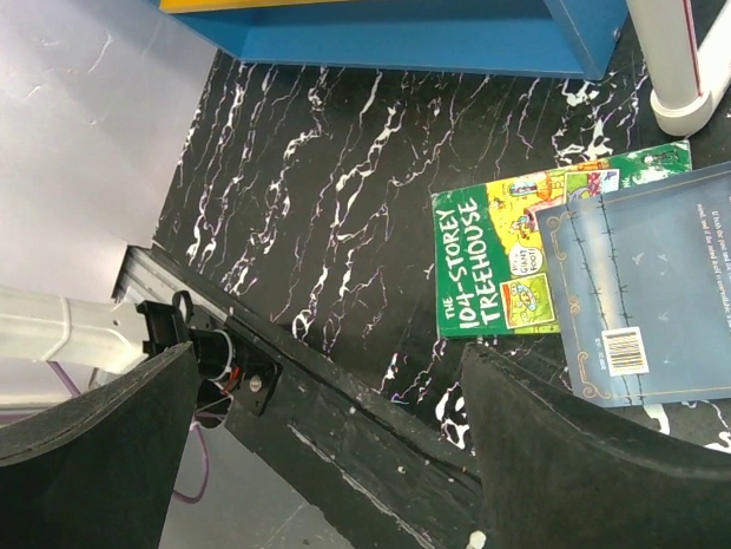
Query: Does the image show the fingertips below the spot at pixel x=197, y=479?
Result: No.
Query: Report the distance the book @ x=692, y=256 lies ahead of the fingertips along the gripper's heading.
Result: Approx. 13.9 cm.
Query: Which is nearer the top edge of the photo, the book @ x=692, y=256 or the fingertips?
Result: The book @ x=692, y=256.
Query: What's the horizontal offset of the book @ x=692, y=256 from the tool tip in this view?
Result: Right 24.0 cm.
